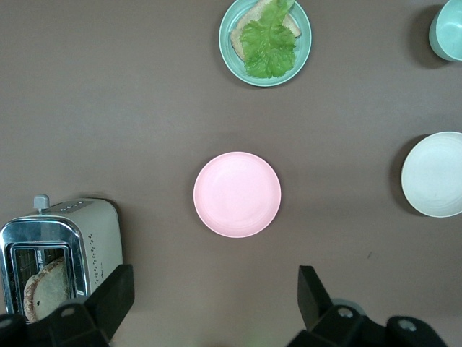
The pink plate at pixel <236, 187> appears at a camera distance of 65.3 cm.
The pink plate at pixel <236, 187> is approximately 19.7 cm in width.
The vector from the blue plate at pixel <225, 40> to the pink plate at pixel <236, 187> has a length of 32.5 cm.
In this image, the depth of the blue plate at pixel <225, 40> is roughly 60.1 cm.
